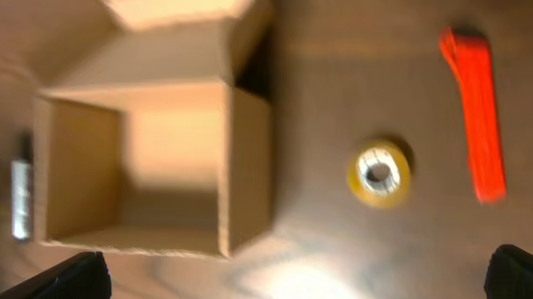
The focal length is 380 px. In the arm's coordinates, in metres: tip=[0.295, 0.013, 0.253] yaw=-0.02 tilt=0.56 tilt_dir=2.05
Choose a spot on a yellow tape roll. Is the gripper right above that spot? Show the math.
Yellow tape roll: pixel (378, 173)
Spot straight below the gripper: (369, 194)
Offset right in the image ≈ 0.007 m
Offset up in the image ≈ 0.019 m
Image right, in the arm's axes = (cos(yaw), sin(yaw)) = (cos(-0.02), sin(-0.02)) = (1.000, -0.020)
Image up, in the arm's axes = (-sin(yaw), cos(yaw)) = (0.020, 1.000)
Move = offset right * image right + offset up * image up = 0.007 * (1.000, -0.020) + 0.019 * (0.020, 1.000) = (0.007, 0.019) m
Goal = tip + move = (0.295, 0.013) + (0.007, 0.019) = (0.302, 0.032) m
Length of the move = sqrt(0.007^2 + 0.019^2) = 0.02025 m
Lined up (within 0.02 m)? 0.02025 >= 0.02, so no
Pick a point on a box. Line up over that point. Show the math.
Box: pixel (154, 173)
Spot straight below the gripper: (369, 194)
Offset right in the image ≈ -0.238 m
Offset up in the image ≈ 0.016 m
Image right, in the arm's axes = (cos(yaw), sin(yaw)) = (cos(-0.02), sin(-0.02)) = (1.000, -0.020)
Image up, in the arm's axes = (-sin(yaw), cos(yaw)) = (0.020, 1.000)
Move = offset right * image right + offset up * image up = -0.238 * (1.000, -0.020) + 0.016 * (0.020, 1.000) = (-0.238, 0.021) m
Goal = tip + move = (0.295, 0.013) + (-0.238, 0.021) = (0.057, 0.034) m
Length of the move = sqrt((-0.238)^2 + 0.021^2) = 0.239 m
Lined up already (within 0.02 m)? 0.239 >= 0.02, so no
